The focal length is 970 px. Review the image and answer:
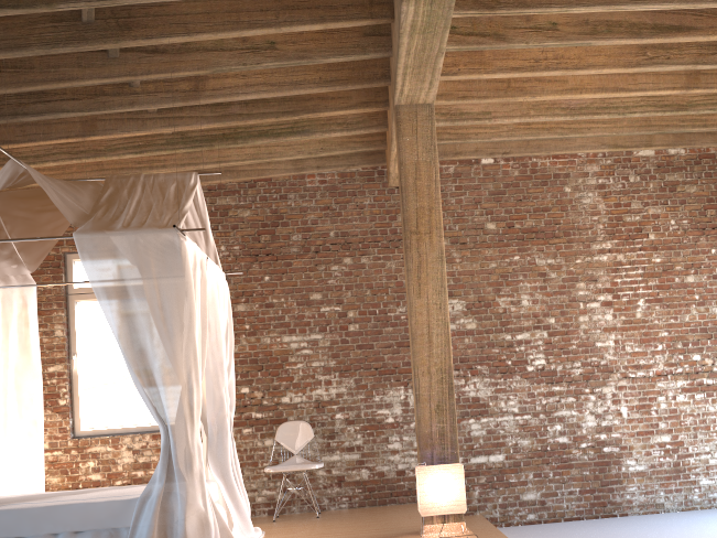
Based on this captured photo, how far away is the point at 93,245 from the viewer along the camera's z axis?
6.18 m

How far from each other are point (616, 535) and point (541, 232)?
3187 millimetres

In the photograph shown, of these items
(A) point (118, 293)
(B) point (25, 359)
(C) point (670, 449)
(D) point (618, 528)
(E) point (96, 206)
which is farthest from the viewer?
(C) point (670, 449)

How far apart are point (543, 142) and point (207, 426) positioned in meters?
4.50

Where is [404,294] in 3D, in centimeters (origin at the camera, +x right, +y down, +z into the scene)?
(46, 26, 967)

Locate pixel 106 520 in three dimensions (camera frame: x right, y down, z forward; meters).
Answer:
(-1.51, 1.53, 5.96)

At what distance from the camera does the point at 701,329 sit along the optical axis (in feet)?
31.4

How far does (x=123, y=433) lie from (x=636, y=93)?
5703 mm

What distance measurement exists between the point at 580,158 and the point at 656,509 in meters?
3.64

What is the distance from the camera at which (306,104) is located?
8086 mm

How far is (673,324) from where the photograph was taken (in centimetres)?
958

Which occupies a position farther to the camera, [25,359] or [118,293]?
[25,359]

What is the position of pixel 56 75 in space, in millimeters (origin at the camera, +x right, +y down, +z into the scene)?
(-2004, -1275, 6916)

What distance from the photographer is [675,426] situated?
943cm

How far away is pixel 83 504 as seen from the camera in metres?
5.99

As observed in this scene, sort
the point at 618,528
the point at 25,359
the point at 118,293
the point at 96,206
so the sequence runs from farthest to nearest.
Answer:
1. the point at 618,528
2. the point at 25,359
3. the point at 96,206
4. the point at 118,293

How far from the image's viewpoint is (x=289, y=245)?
9.76 m

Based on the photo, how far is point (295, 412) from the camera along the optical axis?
9.50m

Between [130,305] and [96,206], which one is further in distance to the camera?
[96,206]

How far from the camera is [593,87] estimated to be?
26.5ft

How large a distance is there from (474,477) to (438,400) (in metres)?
2.78

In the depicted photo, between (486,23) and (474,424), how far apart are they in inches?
162

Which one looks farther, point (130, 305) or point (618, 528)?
point (618, 528)
